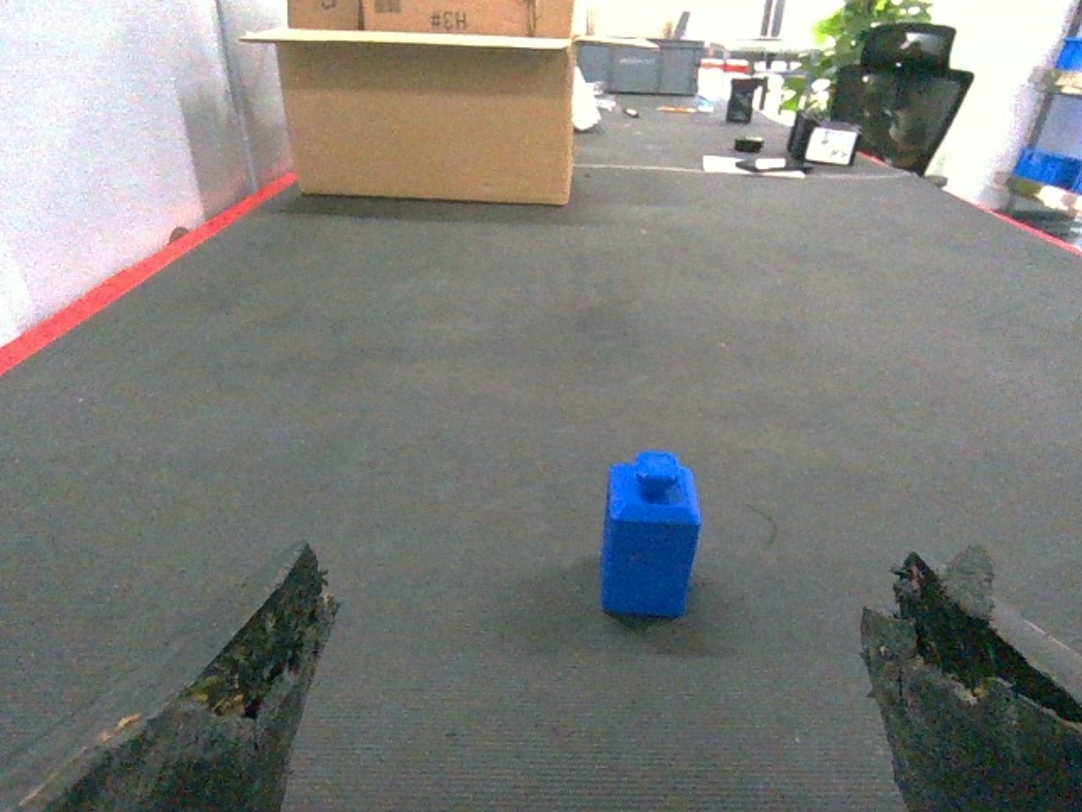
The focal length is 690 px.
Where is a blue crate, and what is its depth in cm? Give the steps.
Position in the image: (651, 511)
Opposite edges: (604, 529), (696, 538)
Size in the image = √((696 - 604)² + (538 - 529)²) = 92 px
True size ≈ 4.6 cm
Distance = focal length × true size / size in the image = 690 × 4.6 / 92 = 34.5 cm
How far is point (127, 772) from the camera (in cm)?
6.1
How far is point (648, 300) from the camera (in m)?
0.787
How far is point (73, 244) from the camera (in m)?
0.744
